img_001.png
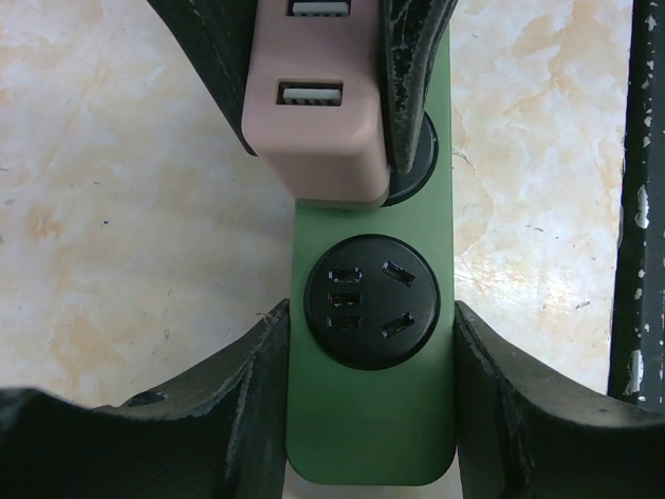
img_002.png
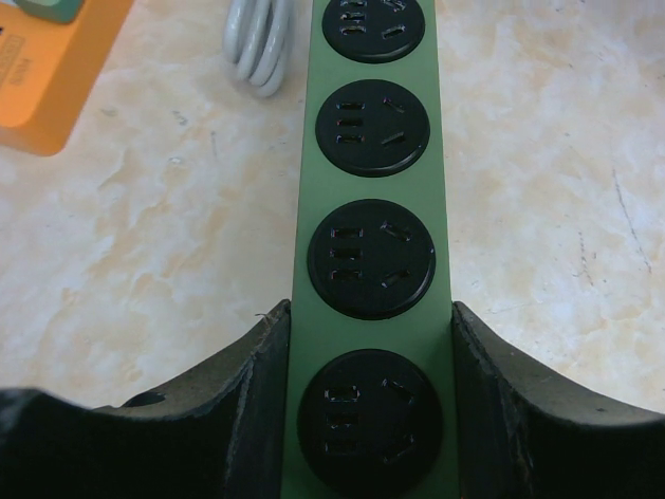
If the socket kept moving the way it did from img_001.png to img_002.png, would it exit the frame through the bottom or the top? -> the top
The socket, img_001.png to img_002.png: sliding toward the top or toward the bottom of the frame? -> toward the top
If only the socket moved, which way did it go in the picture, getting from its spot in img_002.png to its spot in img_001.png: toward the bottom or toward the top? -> toward the bottom
